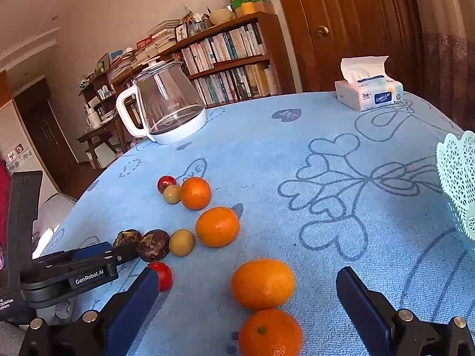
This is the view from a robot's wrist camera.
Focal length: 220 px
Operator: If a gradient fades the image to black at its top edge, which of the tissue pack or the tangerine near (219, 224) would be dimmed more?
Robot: The tissue pack.
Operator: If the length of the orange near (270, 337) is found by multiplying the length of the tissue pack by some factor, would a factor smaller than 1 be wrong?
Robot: No.
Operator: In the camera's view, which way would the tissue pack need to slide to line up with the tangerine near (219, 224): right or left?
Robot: Left.
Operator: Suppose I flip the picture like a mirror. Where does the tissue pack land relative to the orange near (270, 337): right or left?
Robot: Left.
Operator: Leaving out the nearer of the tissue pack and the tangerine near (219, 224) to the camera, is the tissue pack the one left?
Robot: Yes.
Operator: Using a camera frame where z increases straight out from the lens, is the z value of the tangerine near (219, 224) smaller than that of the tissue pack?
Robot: Yes.
